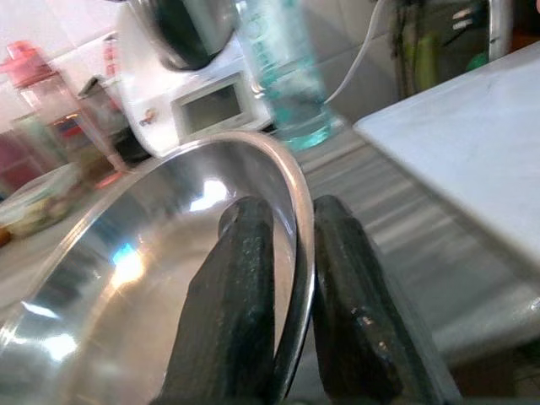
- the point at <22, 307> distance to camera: 6.9 inches
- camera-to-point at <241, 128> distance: 18.8 inches
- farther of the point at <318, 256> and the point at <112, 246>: the point at <112, 246>
